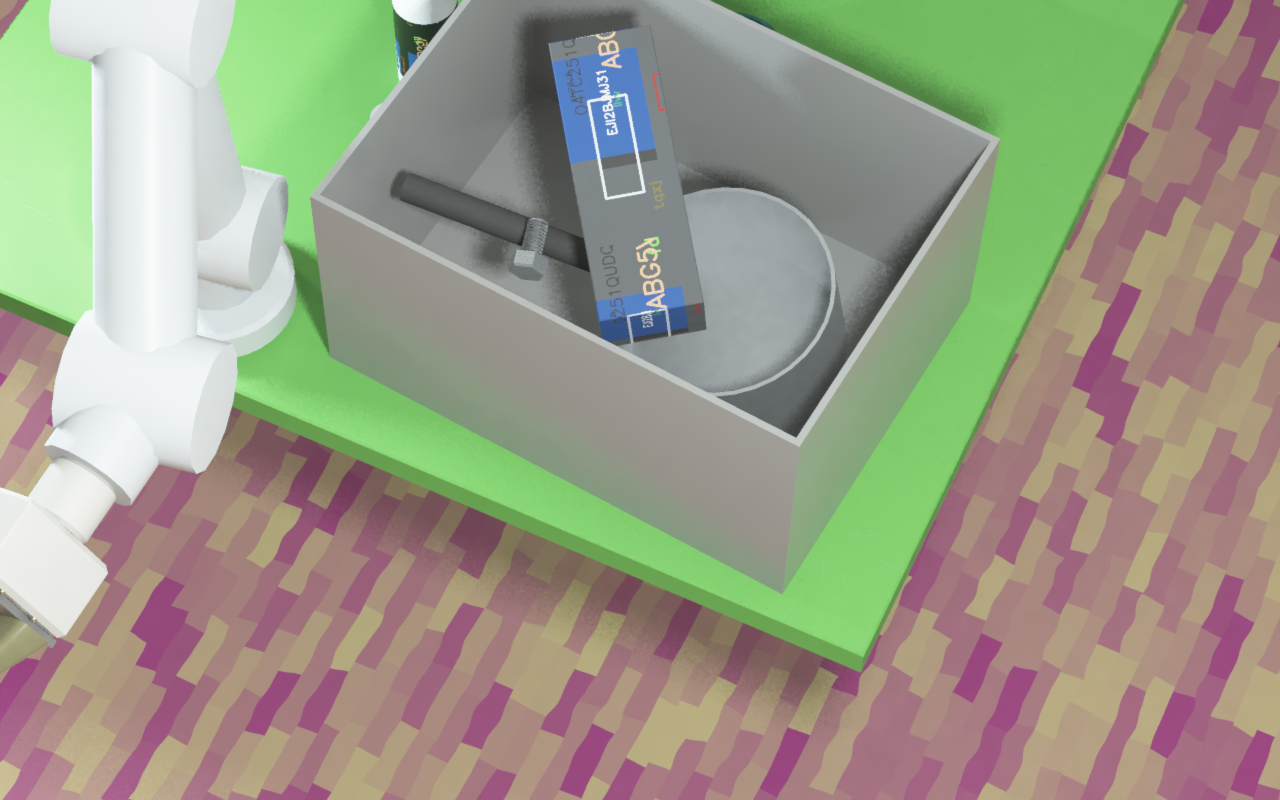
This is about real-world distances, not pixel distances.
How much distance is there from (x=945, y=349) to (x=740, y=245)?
19.1 cm

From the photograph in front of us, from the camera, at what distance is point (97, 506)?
215.9cm

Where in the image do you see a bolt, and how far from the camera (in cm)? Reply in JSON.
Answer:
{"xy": [531, 252], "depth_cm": 237.5}

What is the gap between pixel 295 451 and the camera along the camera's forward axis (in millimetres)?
3286

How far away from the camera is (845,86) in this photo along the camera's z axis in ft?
7.94

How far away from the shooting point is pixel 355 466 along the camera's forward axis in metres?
3.28

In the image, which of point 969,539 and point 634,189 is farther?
point 969,539

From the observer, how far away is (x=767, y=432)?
225.0cm

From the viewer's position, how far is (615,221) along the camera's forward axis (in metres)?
2.33

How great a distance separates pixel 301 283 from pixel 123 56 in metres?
0.44

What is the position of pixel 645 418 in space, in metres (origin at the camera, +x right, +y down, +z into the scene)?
(0.004, 0.013, 2.330)

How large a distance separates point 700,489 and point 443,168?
0.36 meters

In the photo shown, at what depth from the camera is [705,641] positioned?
3185 mm

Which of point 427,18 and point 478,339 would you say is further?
point 427,18

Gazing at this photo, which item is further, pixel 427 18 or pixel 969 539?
pixel 969 539

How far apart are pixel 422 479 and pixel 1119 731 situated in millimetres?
936

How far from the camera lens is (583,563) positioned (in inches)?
127.04

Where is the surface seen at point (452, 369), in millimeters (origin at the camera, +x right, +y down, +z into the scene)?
(-139, -23, 2434)
